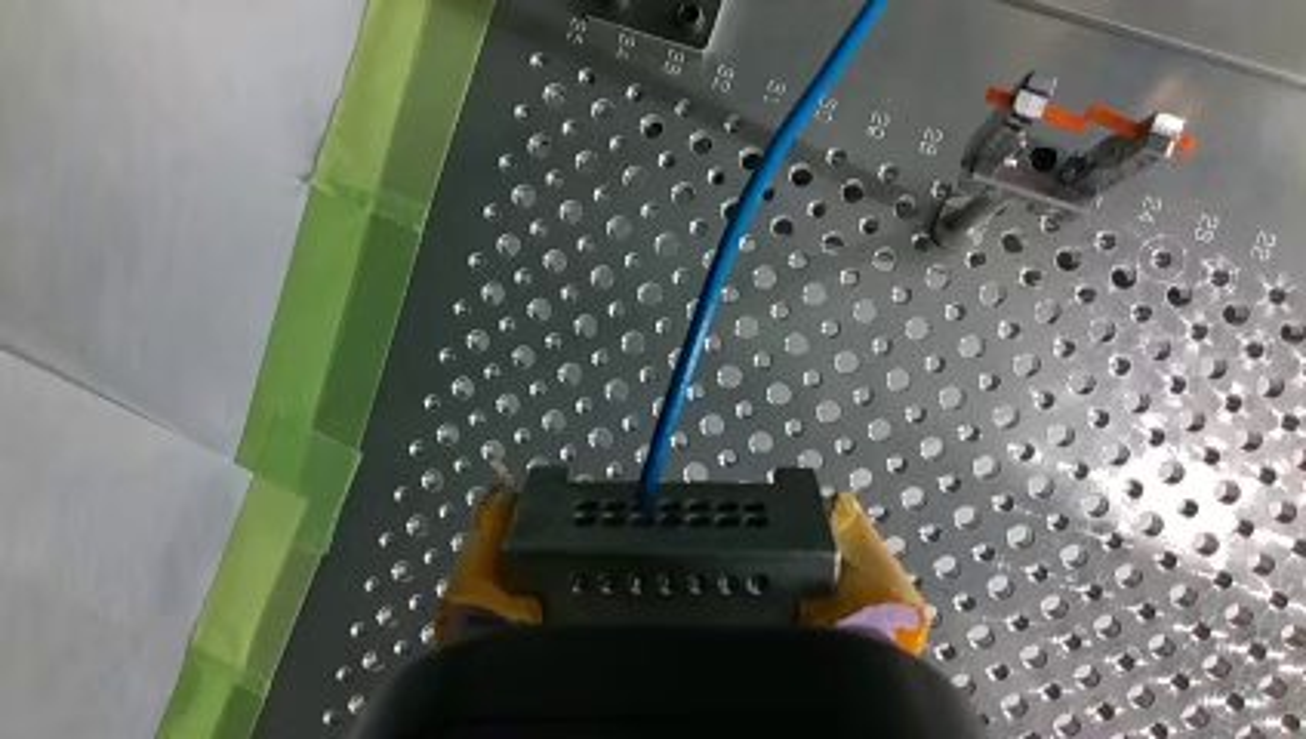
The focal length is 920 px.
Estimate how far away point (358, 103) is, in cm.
37.1
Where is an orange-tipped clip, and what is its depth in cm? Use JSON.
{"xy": [1156, 140], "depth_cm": 17.6}
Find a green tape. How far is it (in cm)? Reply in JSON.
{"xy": [377, 170], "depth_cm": 37.2}
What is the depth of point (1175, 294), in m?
0.333
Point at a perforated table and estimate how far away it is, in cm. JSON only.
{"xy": [1002, 463], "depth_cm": 34.3}
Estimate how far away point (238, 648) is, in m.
0.394
